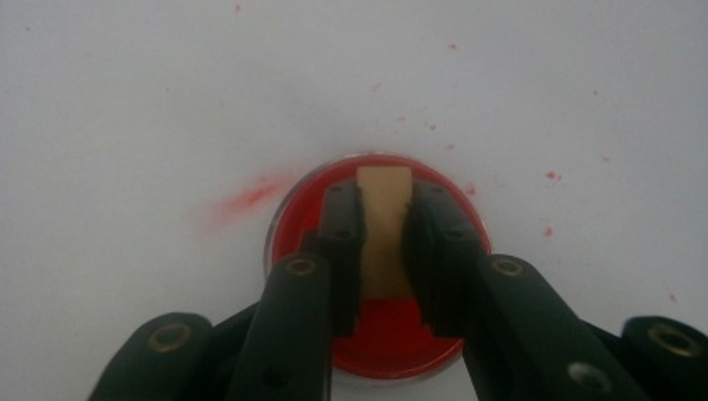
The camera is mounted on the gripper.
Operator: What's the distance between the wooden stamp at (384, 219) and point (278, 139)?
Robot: 68 mm
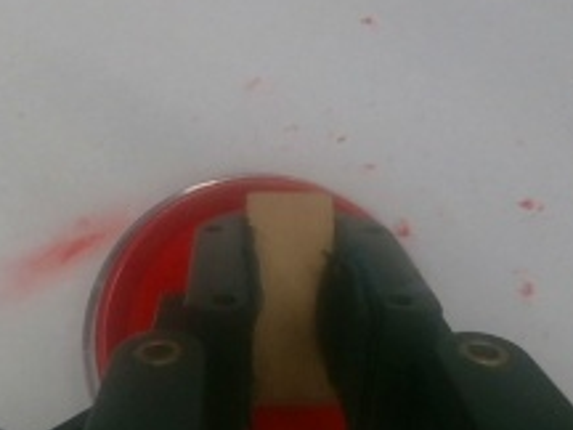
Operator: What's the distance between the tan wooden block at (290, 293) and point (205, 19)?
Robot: 111 mm
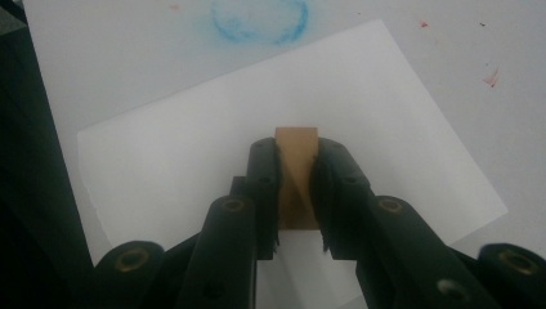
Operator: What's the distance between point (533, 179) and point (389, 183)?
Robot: 66 mm
